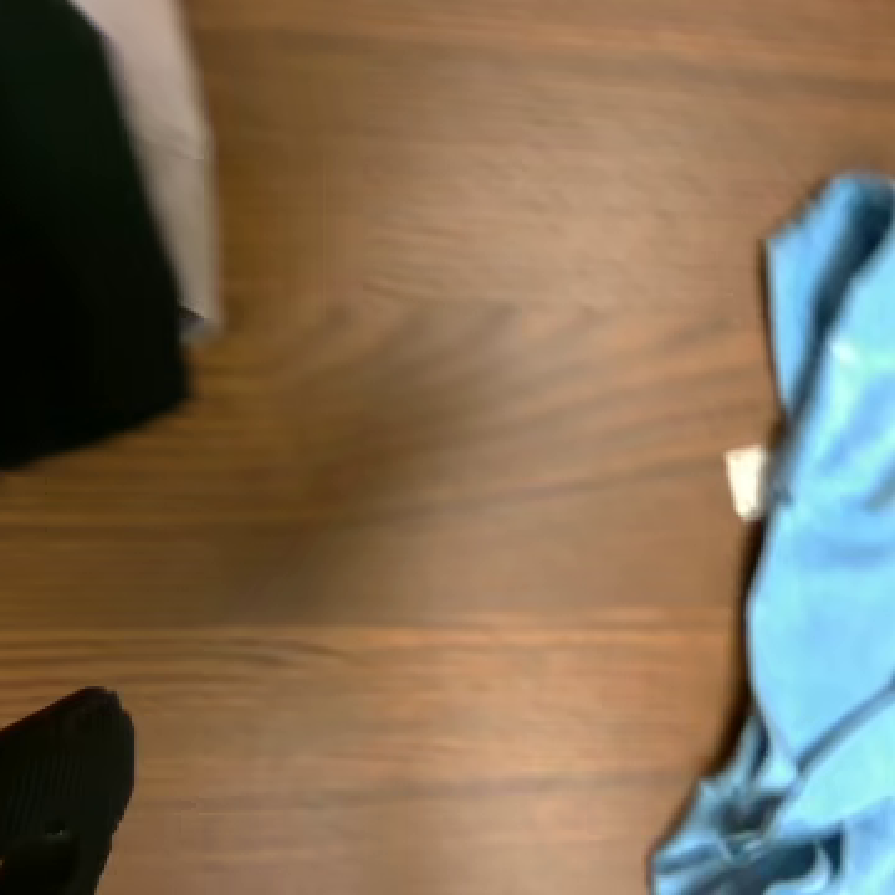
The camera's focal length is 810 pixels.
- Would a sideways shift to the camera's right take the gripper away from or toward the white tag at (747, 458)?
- toward
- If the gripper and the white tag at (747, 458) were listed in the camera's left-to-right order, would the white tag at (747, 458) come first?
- no
